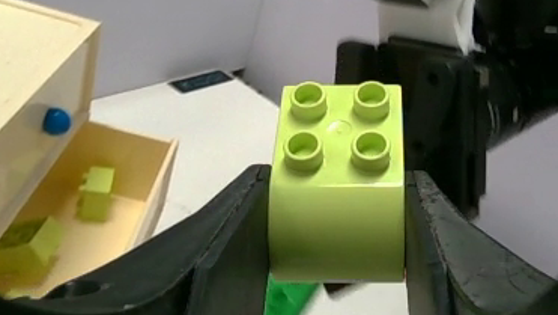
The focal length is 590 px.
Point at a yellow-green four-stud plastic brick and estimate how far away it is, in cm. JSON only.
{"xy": [339, 178], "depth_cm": 13.7}
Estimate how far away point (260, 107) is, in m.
0.895
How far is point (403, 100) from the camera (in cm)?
30.6
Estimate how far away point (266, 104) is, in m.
0.910
